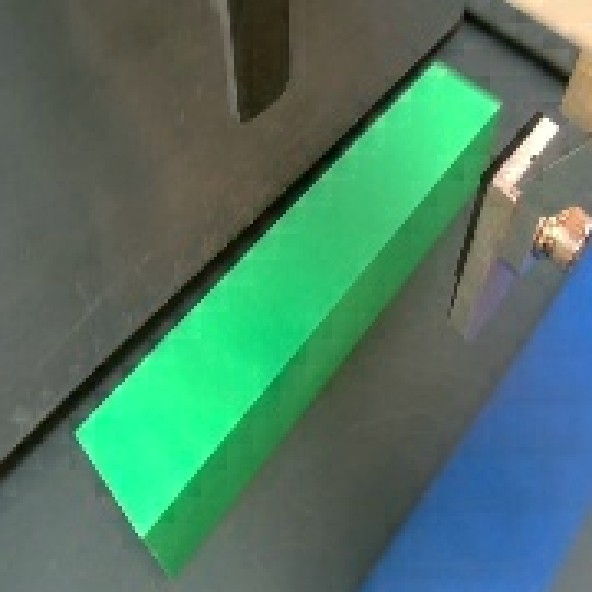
the point at (159, 564) rearward offset from the point at (580, 518): 0.023 m
the point at (159, 564) / the point at (64, 175) distance: 0.114 m
the point at (202, 80) observed depth: 0.228 m
